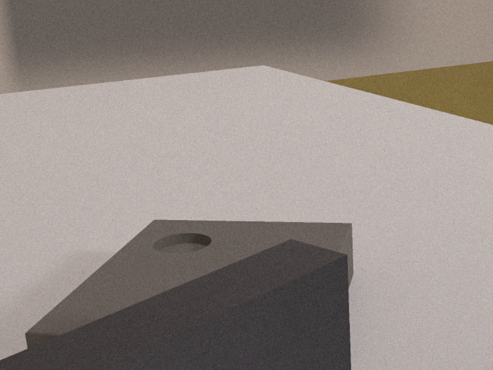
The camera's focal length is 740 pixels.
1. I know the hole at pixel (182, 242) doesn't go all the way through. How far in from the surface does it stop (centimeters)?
0.5 cm
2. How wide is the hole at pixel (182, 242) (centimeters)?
2.8 cm
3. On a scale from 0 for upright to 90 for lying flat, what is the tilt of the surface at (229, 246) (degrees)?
90°
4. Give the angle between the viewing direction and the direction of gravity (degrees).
74°
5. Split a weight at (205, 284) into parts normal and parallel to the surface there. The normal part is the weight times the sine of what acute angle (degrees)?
90°
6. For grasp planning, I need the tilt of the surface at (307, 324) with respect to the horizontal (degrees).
90°
